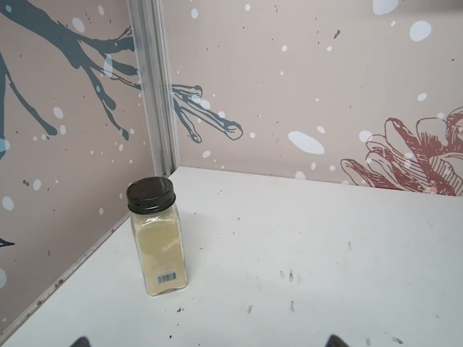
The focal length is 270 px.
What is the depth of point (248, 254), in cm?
31.6
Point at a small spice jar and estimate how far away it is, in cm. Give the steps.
Location: (155, 217)
Edges: (147, 178), (168, 290)
Span in the image = sqrt((168 - 147)^2 + (290 - 178)^2) = 114 px
Actual span ≈ 10.7 cm
Depth = focal length * actual span / span in the image = 270 * 10.7 / 114 = 25.3 cm
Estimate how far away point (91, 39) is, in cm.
37.7
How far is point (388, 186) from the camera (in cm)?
45.0
